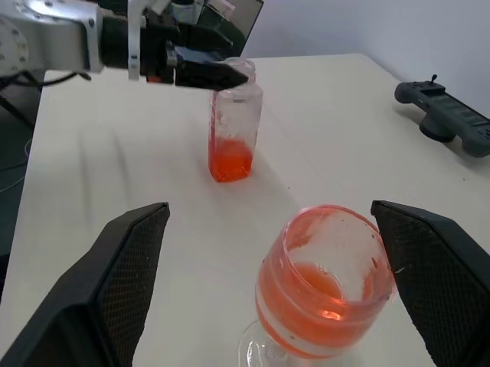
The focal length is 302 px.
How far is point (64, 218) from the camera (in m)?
0.339
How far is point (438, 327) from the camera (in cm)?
6.9
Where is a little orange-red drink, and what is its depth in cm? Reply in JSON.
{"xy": [230, 162], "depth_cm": 38.7}
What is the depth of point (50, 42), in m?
0.265
